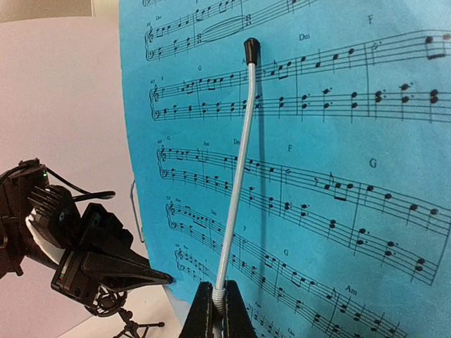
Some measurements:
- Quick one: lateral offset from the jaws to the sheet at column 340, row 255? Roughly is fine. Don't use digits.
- Right by five centimetres
